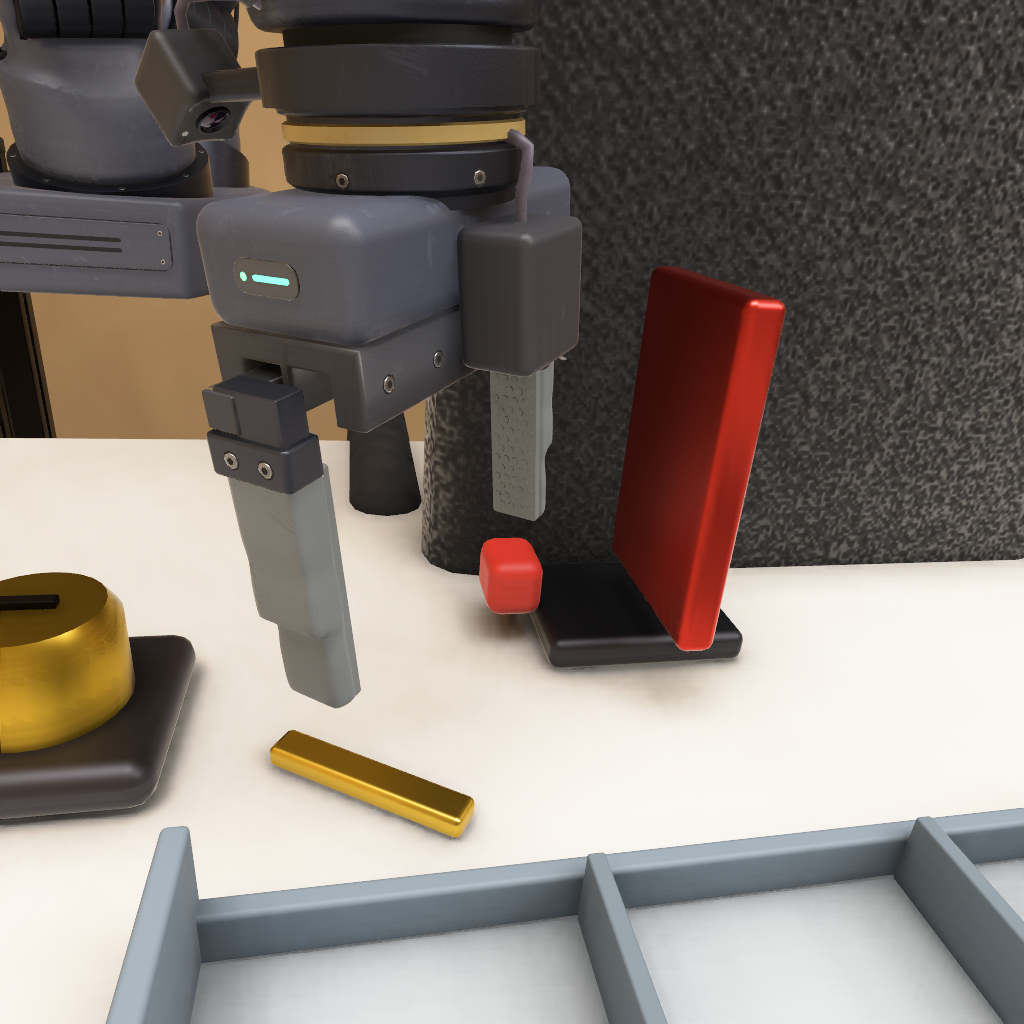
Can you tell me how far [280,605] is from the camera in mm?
195

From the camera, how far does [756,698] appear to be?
38.4 centimetres

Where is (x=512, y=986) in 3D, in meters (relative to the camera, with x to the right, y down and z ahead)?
(0.000, 0.143, 0.226)

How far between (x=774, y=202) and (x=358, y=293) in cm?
33.6

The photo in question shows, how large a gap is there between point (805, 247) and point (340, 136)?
13.35 inches

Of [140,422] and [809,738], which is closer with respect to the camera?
[809,738]

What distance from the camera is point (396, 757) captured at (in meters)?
0.326

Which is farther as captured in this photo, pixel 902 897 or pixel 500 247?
pixel 902 897

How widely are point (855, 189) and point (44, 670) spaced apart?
1.513 feet

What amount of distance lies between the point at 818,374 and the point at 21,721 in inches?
17.67

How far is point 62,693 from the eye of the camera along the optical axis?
282mm

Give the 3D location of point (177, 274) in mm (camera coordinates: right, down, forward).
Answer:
(-283, -201, 631)

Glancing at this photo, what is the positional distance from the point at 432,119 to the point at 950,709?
38.1cm

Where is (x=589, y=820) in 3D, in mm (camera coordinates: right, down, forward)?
(31, 125, 302)

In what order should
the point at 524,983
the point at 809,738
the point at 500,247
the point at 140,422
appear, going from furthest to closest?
the point at 140,422, the point at 809,738, the point at 524,983, the point at 500,247

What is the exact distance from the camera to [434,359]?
189 millimetres

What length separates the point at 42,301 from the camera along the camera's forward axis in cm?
202.5

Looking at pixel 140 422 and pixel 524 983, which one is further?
pixel 140 422

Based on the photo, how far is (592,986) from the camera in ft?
0.746

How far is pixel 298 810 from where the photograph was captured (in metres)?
0.295

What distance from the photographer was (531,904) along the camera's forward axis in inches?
9.49

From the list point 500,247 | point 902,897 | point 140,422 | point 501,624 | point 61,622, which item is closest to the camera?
point 500,247

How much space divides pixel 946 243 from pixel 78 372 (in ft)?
7.385
